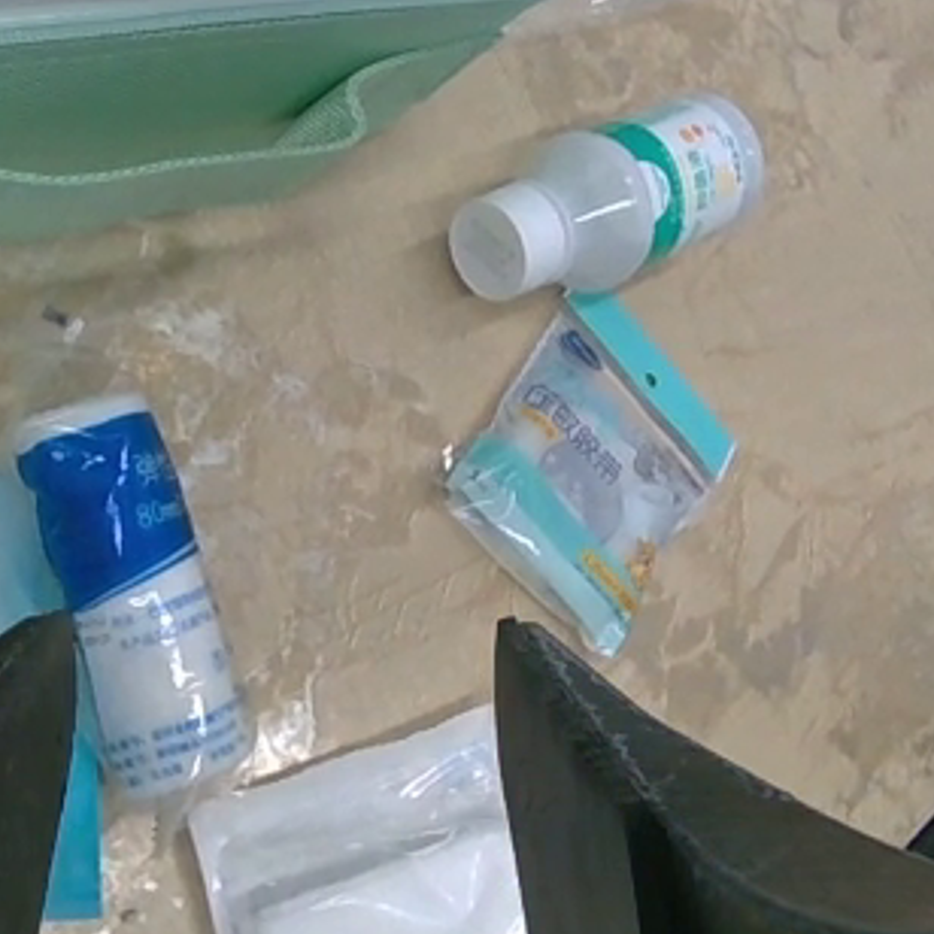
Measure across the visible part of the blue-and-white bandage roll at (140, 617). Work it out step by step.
Physical span ≈ 8.2 cm
Endpoints: (79, 405), (190, 787)
Apparent span = √((190 - 79)² + (787 - 405)²) = 398 px
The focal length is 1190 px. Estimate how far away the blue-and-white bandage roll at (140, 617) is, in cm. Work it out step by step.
Distance = focal length × physical span / apparent span = 1190 × 8.2 / 398 = 24.5 cm
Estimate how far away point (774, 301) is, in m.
0.412
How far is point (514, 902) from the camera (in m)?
0.289
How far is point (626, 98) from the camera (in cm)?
39.5
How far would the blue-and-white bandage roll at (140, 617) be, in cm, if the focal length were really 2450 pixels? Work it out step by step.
Distance = focal length × physical span / apparent span = 2450 × 8.2 / 398 = 50.5 cm
